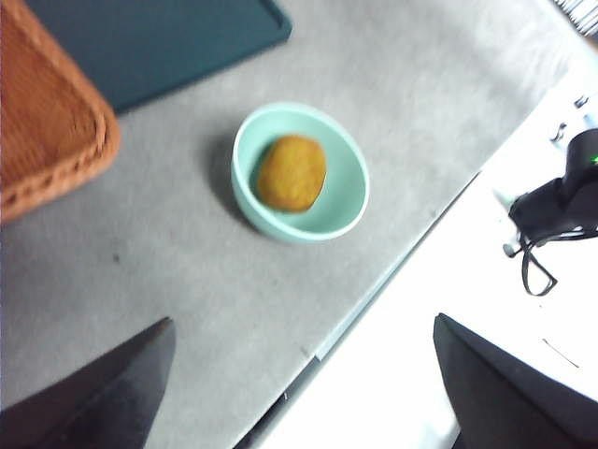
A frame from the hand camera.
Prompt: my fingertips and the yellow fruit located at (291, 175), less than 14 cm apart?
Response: No

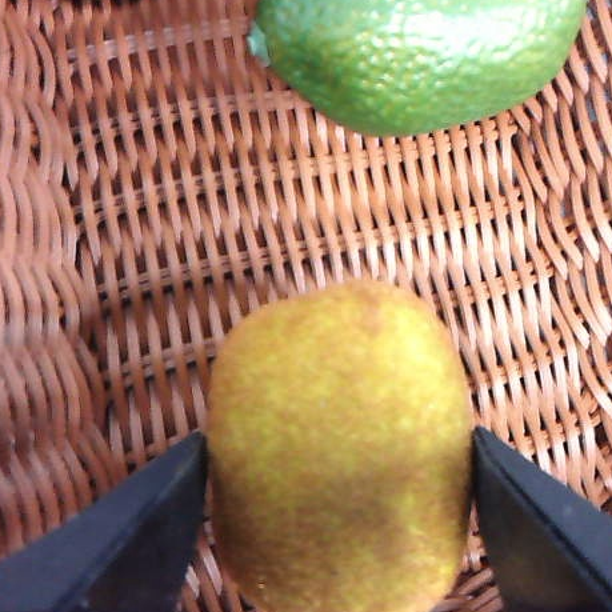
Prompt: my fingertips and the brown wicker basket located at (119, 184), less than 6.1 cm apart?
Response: No

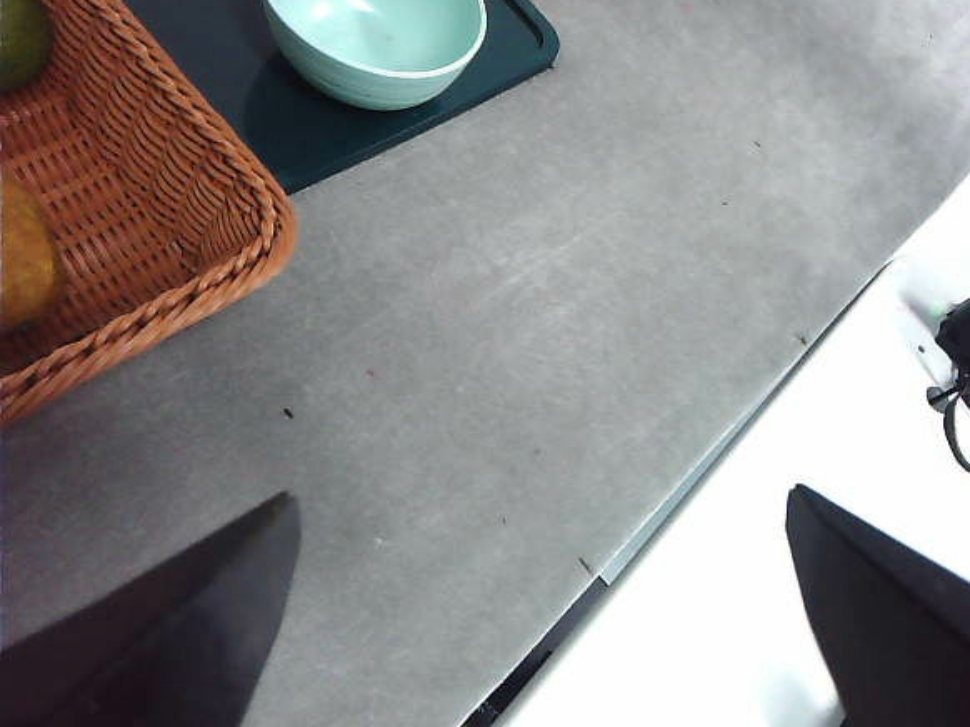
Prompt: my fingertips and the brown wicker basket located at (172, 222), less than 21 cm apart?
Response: No

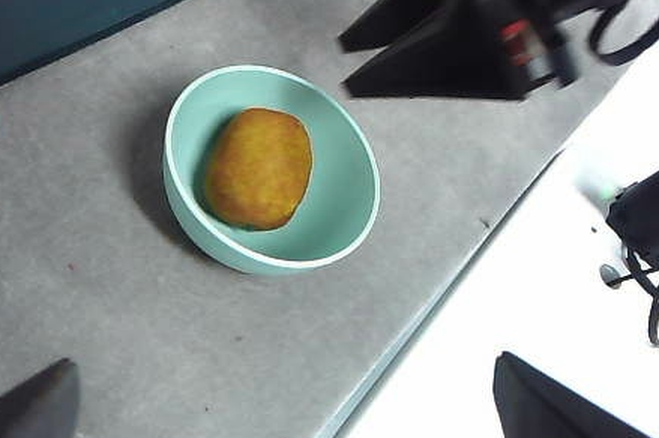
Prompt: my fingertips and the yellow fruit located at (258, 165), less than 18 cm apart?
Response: No

